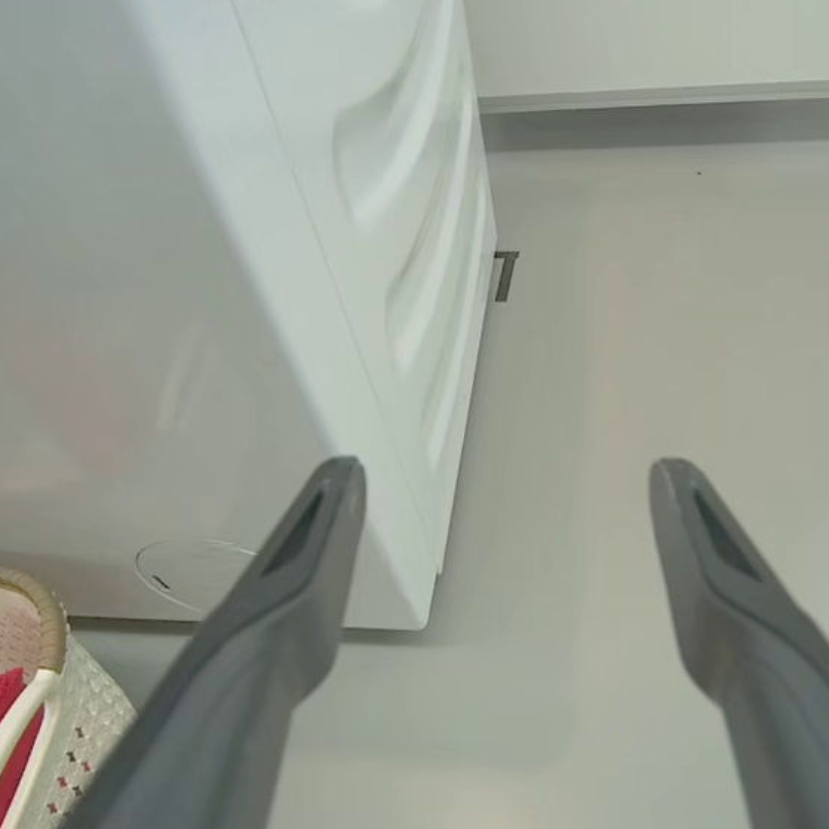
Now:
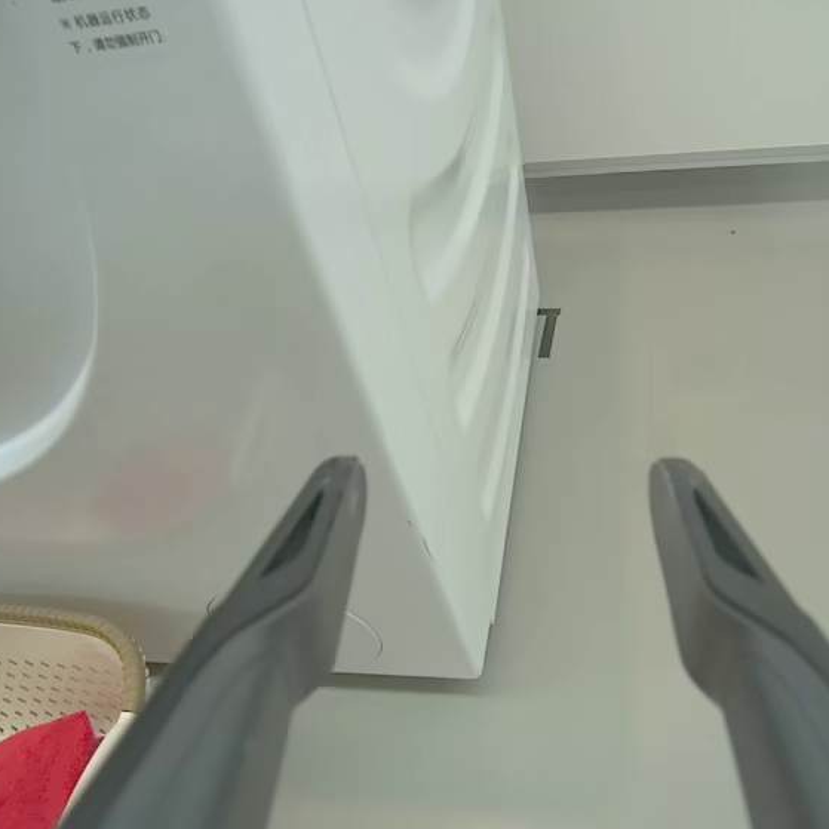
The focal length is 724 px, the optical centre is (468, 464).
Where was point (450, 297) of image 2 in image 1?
[386, 230]
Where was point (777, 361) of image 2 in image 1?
[738, 306]
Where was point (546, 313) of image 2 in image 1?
[503, 256]
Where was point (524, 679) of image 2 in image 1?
[472, 631]
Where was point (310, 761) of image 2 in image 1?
hidden
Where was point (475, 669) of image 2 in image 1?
[419, 620]
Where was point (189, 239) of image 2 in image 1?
[65, 151]
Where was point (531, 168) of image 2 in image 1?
[488, 102]
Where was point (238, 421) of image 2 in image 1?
[143, 360]
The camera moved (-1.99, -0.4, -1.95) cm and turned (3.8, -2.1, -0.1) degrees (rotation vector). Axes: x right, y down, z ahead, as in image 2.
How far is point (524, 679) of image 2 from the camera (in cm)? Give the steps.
Match in image 1: (472, 631)
Lens distortion: small
Without the rotation = (472, 631) rotated by (-3.8, 2.1, 0.1) degrees = (499, 683)
Disparity in x = 499 - 524 = -25 px
Pixels from centre = 499 - 468 = 31 px
Depth = (focal length × move right - pixels from centre × move ahead) / disparity = (724 × (-1.99) - 31 × (-1.95)) / (-25) = (-1440.76 - (-60.45)) / (-25) = -1380.31 / (-25) = 55.2 cm
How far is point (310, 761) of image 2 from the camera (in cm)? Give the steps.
Match in image 1: hidden, so can't triangulate
Depth by eye ≈ 52.2 cm
